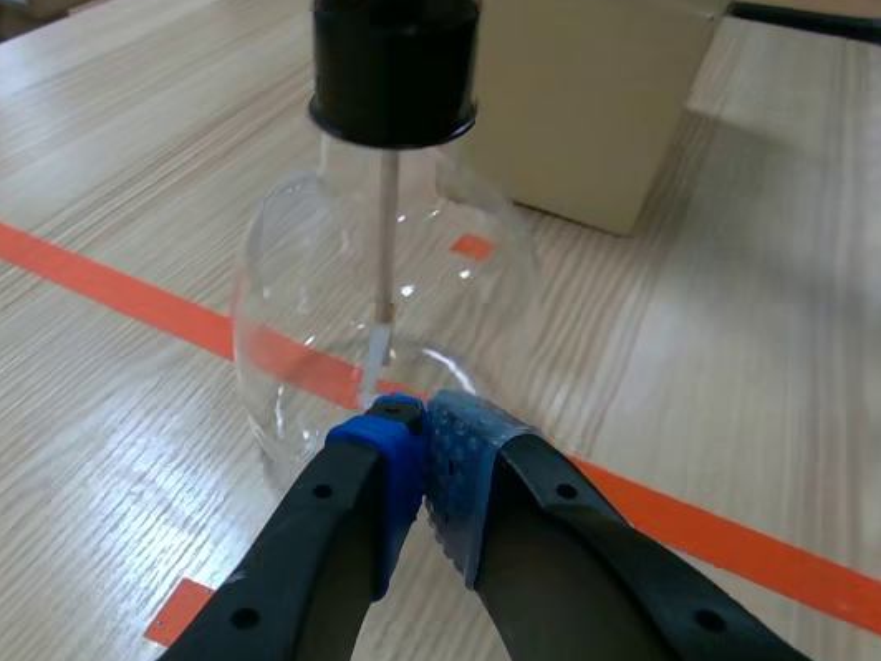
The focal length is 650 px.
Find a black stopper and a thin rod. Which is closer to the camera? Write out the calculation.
Black stopper: at (393, 60), depth ≈ 13.1 cm
Thin rod: at (383, 232), depth ≈ 15.6 cm
Compare the depths: 13.1 < 15.6
Closer: black stopper
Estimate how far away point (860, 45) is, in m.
0.515
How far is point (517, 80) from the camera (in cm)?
29.7
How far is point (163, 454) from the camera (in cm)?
22.6
